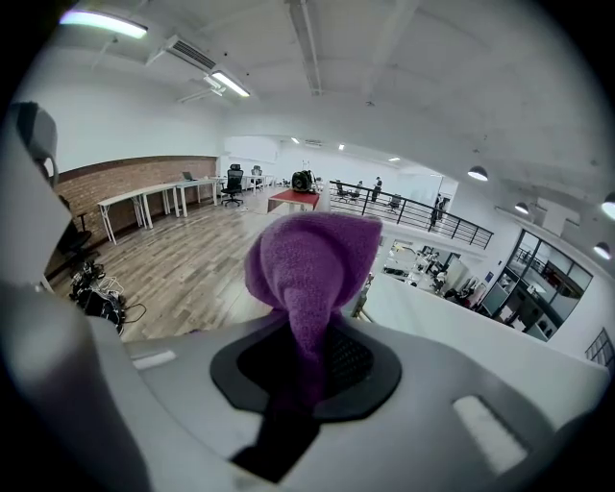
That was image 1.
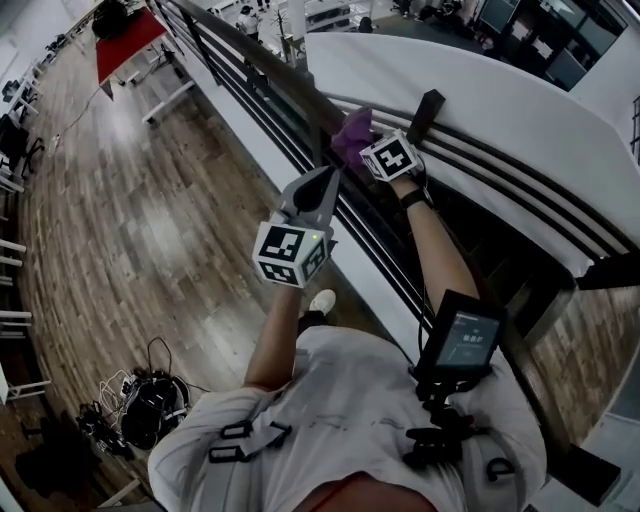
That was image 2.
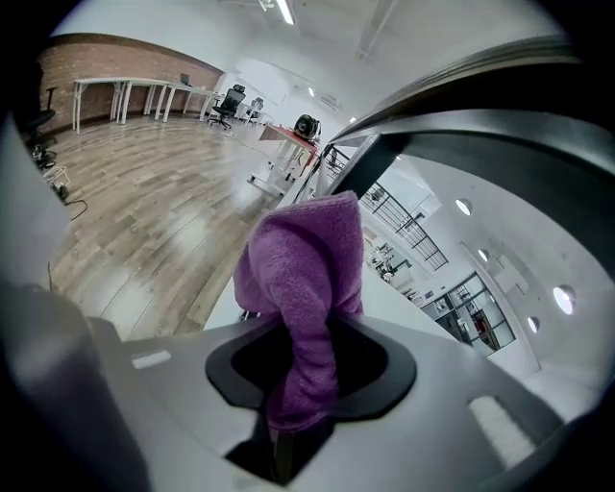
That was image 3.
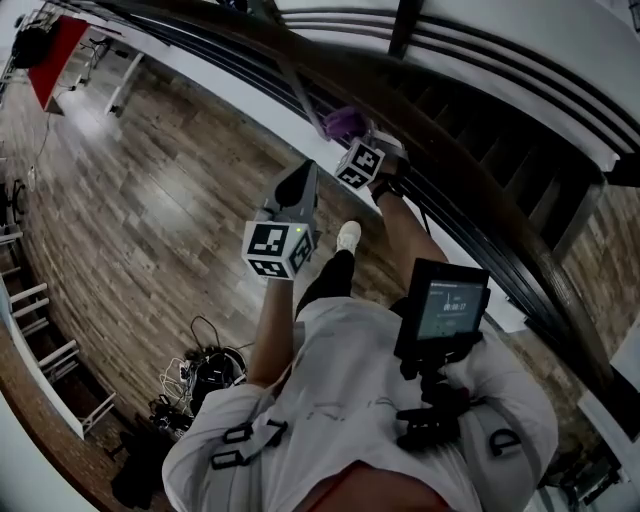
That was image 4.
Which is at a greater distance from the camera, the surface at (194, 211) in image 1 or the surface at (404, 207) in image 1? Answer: the surface at (404, 207) in image 1
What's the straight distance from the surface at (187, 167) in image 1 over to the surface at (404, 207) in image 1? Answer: roughly 6.39 m
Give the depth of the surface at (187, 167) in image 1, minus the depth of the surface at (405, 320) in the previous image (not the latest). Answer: 1.78 m
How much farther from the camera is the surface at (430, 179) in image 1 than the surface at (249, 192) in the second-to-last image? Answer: 3.17 m
